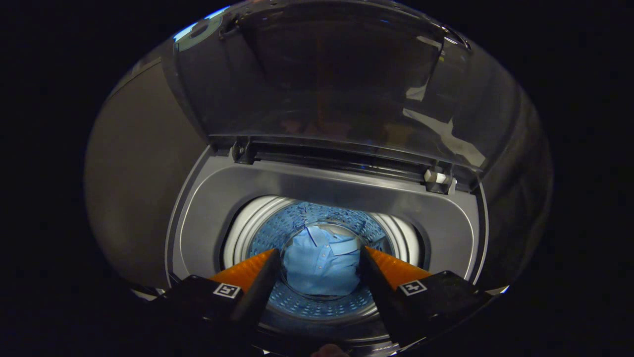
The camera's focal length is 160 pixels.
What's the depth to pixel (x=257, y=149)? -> 187mm
